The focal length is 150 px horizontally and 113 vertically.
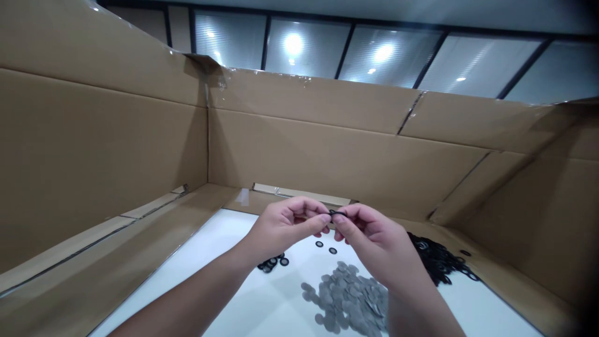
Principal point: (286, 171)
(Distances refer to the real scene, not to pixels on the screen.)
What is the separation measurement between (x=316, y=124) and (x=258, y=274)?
0.621 m

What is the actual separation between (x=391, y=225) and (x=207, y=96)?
29.15 inches

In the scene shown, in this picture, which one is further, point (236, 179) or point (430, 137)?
point (236, 179)

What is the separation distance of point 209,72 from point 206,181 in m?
0.593

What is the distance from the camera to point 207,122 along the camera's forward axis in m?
0.606

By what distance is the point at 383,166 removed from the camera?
23.32 inches

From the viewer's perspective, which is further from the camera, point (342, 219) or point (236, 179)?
point (236, 179)

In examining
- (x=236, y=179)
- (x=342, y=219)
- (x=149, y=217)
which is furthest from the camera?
(x=236, y=179)

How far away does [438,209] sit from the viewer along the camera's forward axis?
65.4 centimetres

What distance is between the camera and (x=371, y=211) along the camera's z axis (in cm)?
17.2

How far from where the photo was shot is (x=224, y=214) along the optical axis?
532 mm

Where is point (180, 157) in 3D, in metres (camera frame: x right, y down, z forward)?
(-0.396, -0.069, 0.551)

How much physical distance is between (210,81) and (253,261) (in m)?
0.723

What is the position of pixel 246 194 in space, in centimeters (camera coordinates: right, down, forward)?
(-18.4, 14.3, 68.0)

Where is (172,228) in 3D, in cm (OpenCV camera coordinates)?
(-33.6, 22.4, 43.4)

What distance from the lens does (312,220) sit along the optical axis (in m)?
0.173

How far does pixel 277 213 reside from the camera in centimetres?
18.0

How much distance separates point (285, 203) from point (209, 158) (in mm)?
634

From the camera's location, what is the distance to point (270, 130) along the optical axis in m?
0.586

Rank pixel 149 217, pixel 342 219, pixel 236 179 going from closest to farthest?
1. pixel 342 219
2. pixel 149 217
3. pixel 236 179

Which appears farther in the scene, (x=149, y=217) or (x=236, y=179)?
(x=236, y=179)

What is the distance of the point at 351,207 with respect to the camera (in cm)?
18.5

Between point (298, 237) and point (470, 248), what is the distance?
830 mm
